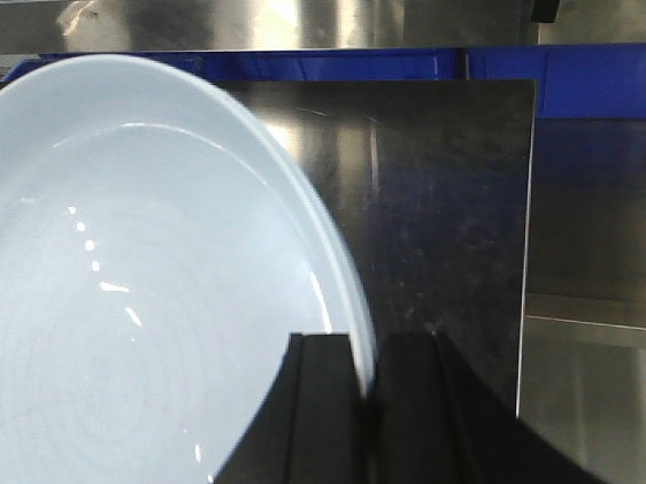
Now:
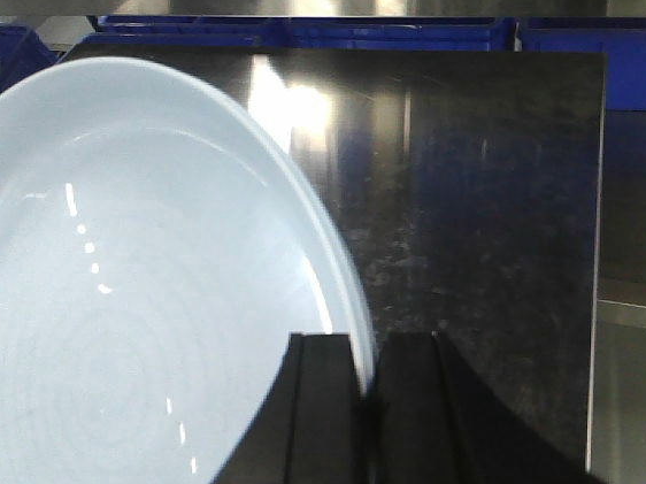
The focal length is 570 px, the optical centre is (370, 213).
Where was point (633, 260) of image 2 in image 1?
[588, 274]
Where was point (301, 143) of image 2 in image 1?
hidden
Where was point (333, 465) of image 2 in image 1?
on the gripper
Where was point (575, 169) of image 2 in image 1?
[503, 208]
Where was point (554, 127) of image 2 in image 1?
[483, 161]
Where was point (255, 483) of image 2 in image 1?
on the gripper
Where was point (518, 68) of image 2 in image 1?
[448, 97]
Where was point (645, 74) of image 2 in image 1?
[594, 83]
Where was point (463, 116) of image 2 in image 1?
[391, 151]
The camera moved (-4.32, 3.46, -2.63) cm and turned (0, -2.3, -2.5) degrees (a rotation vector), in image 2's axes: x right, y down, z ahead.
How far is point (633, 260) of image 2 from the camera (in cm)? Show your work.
In image 1: (588, 274)
Lens distortion: small
With the camera's turn undone = (588, 274) rotated by (0, 2.3, 2.5) degrees = (612, 285)
Parallax in y = 285 − 260 = 25 px
Pixels from centre = 285 − 213 = 72 px
Depth = (focal length × move down − pixels from centre × move ahead) / parallax = (570 × 3.46 − 72 × (-2.63)) / 25 = (1972.2 − (-189.36)) / 25 = 2161.56 / 25 = 86.5 cm
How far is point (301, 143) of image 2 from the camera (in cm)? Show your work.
In image 1: hidden, so can't triangulate
Depth by eye ≈ 52.3 cm
